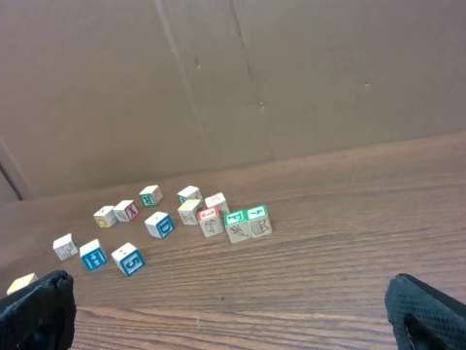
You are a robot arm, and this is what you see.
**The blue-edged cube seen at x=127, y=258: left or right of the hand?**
left

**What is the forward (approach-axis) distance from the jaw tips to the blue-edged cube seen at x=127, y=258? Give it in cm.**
28cm

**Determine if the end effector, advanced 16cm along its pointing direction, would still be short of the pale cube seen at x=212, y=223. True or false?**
true

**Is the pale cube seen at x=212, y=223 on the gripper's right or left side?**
left

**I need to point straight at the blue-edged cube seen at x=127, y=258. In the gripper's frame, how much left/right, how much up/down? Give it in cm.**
16cm left, 22cm down

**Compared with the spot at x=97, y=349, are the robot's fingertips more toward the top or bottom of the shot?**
top

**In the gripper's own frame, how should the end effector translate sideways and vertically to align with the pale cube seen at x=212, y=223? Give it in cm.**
4cm left, 19cm down

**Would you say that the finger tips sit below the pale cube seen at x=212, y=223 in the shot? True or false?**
true

